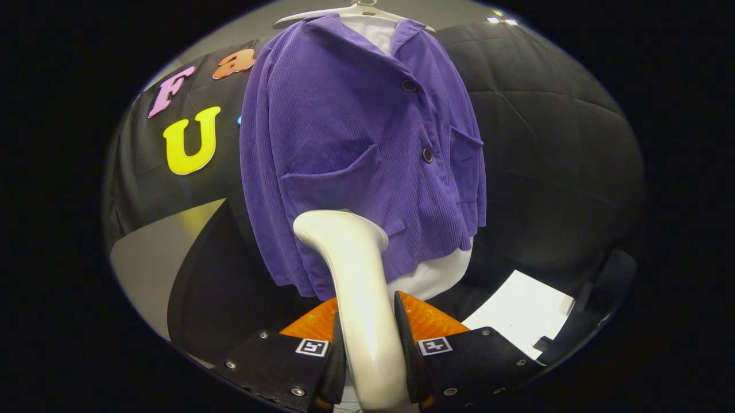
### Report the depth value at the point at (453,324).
Roughly 83 millimetres.

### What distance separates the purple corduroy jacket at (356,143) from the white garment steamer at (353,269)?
Roughly 161 millimetres.

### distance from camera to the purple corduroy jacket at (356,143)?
Roughly 204 millimetres.

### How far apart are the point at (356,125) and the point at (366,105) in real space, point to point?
Roughly 37 millimetres.

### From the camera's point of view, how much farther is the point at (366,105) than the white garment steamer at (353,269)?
Roughly 75 millimetres.

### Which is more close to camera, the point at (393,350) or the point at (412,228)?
The point at (393,350).

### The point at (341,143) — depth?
Roughly 199 millimetres.

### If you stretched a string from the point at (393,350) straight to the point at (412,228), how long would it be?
Roughly 182 millimetres.

